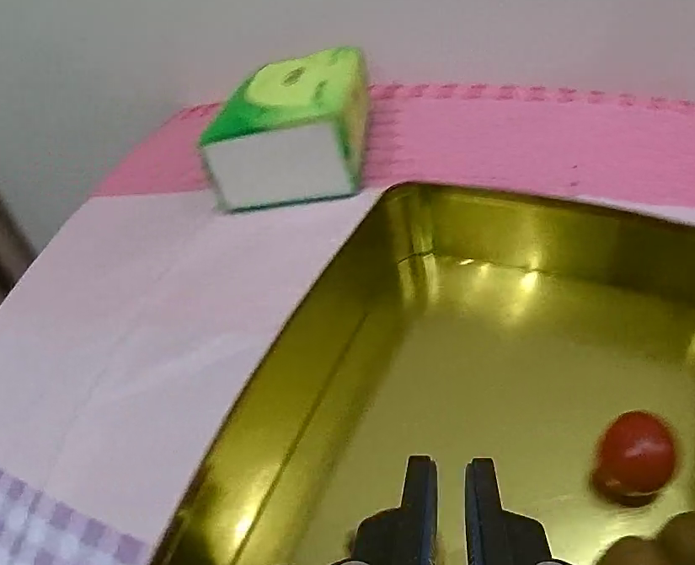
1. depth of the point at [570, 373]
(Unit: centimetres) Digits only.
20.3
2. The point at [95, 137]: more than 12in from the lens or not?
Yes
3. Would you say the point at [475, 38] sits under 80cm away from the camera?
Yes
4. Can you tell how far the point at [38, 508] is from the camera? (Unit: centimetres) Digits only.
21.7
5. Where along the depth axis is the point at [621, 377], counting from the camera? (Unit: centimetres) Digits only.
19.5
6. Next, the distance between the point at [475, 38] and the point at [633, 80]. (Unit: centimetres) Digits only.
13.7
